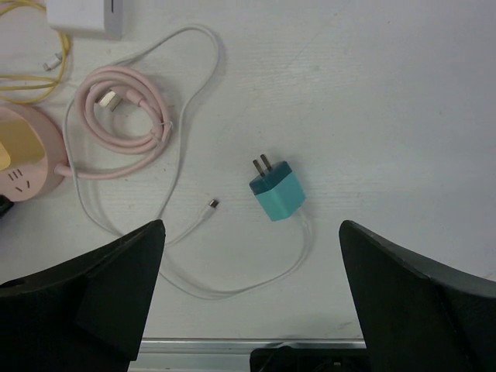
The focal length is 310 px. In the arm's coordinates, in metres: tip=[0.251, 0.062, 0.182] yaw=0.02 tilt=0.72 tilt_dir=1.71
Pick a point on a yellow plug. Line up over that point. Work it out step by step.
Yellow plug: pixel (21, 147)
Going straight down, the gripper lands at: (268, 186)
Error right in the image ~ -0.229 m
Error up in the image ~ 0.037 m
Image right, in the arm's axes = (cos(yaw), sin(yaw)) = (cos(0.02), sin(0.02)) = (1.000, 0.020)
Image up, in the arm's axes = (-sin(yaw), cos(yaw)) = (-0.020, 1.000)
Move = error right * image right + error up * image up = -0.229 * (1.000, 0.020) + 0.037 * (-0.020, 1.000) = (-0.230, 0.032) m
New position = tip + move = (0.251, 0.062) + (-0.230, 0.032) = (0.021, 0.094) m
Length of the move = sqrt((-0.230)**2 + 0.032**2) = 0.232 m
Already lined up (within 0.02 m)? 0.232 >= 0.02, so no
